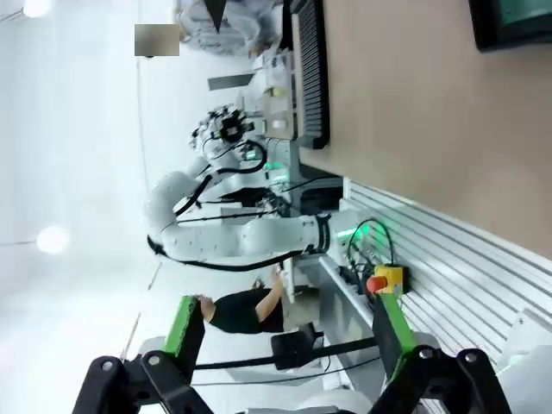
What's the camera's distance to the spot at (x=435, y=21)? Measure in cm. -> 32.9 cm.
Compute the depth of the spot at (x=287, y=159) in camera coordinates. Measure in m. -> 2.076 m.
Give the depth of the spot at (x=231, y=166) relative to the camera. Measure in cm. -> 119.4 cm.
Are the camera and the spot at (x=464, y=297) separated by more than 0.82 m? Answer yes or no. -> No.
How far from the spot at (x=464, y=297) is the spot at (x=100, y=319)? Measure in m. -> 4.438 m.
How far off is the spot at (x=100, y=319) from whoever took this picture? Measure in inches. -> 144.6 in.
